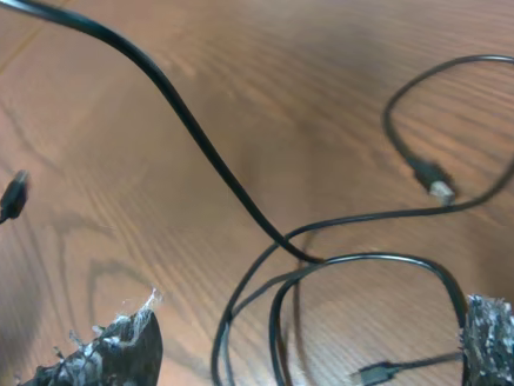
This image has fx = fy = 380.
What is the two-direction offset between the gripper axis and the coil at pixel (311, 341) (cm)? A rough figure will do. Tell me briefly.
You'd move 1 centimetre to the right and 11 centimetres down.
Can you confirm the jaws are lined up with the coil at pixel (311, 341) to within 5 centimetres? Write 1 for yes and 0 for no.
0
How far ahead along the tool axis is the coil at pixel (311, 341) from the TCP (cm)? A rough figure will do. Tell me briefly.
It's 12 centimetres.
